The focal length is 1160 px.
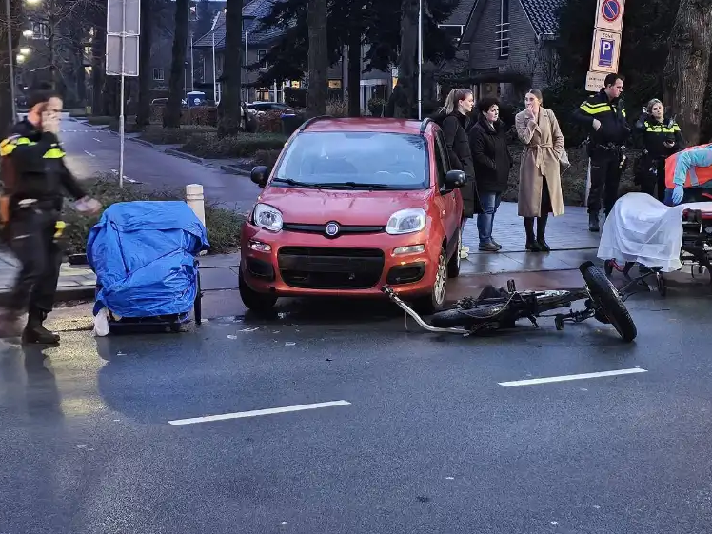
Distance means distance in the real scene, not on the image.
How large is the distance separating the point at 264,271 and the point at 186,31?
42792 mm

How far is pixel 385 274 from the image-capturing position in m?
9.49

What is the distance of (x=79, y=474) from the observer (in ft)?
18.1

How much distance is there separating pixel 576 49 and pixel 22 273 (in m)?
29.6

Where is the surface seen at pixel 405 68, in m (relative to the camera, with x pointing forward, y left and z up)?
(32.41, -1.39, 5.54)

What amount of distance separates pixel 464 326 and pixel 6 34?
15.5 meters

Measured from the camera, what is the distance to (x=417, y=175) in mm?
10525

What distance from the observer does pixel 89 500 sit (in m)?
5.14

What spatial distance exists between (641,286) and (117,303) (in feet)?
17.5

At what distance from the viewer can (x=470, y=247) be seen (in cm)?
1423

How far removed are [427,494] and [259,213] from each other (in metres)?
5.02

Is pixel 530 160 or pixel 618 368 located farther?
pixel 530 160

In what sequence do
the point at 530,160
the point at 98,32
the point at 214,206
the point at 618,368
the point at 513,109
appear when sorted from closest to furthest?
1. the point at 618,368
2. the point at 530,160
3. the point at 214,206
4. the point at 513,109
5. the point at 98,32

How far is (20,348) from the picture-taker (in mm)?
8687

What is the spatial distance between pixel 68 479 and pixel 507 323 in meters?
4.55

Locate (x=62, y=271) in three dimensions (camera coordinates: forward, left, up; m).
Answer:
(12.04, 3.03, -0.05)

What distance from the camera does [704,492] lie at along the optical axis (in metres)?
5.26

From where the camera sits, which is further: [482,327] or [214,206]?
[214,206]

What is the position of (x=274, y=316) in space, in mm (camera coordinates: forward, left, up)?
(10122, 709, -431)

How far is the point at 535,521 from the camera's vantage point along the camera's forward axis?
4871 millimetres

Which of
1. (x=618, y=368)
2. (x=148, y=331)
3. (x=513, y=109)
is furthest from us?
(x=513, y=109)

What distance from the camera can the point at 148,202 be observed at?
9.59 m

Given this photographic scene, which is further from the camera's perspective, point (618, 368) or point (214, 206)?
point (214, 206)
